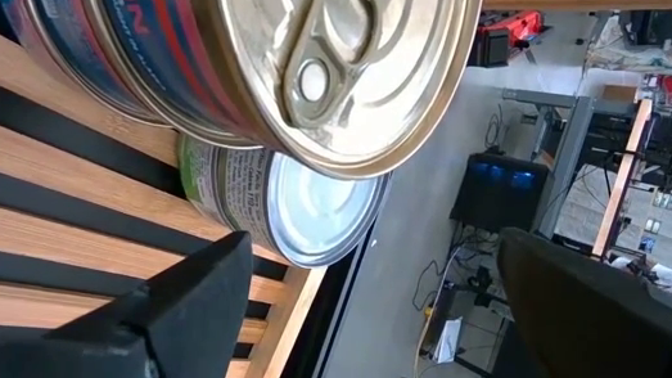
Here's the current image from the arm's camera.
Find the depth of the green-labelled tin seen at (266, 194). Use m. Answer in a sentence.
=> The picture puts the green-labelled tin seen at (266, 194) at a depth of 0.159 metres.
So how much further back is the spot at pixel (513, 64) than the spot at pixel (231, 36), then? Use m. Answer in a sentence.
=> The distance from the camera to the spot at pixel (513, 64) exceeds that to the spot at pixel (231, 36) by 2.782 metres.
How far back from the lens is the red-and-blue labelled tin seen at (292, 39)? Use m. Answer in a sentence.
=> The red-and-blue labelled tin seen at (292, 39) has a depth from the camera of 0.073 metres.
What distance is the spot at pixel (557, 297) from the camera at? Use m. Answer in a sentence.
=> The camera depth at the spot at pixel (557, 297) is 0.082 metres.
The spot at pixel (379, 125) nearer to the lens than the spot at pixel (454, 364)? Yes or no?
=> yes
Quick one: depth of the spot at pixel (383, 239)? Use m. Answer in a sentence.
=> The spot at pixel (383, 239) appears at a camera distance of 2.088 metres.
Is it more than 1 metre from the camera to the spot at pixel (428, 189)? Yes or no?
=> yes
